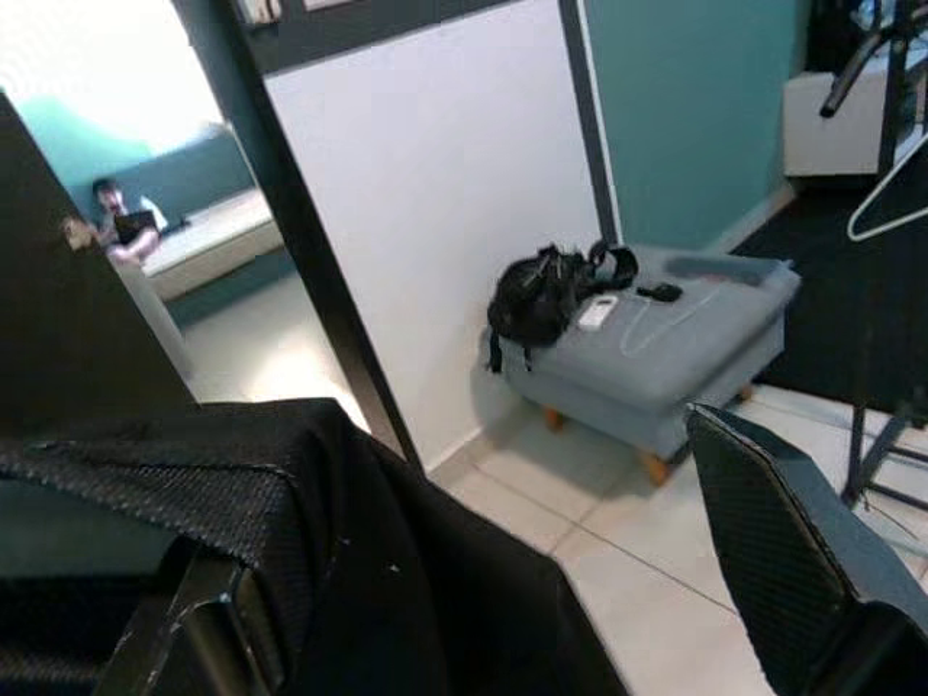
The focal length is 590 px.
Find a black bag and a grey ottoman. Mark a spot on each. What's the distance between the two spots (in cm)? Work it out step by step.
Black bag: pixel (545, 289), depth ≈ 115.3 cm
Grey ottoman: pixel (653, 350), depth ≈ 103.6 cm
Difference in the image plane ≈ 21.0 cm
Depth difference = 115.3 - 103.6 = 11.7 cm
Straight-line distance = √(difference in the image plane² + depth difference²) = √(21.0² + 11.7²) = 24.0 cm
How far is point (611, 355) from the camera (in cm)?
106.0
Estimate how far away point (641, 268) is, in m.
1.258
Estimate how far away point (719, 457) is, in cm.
9.5
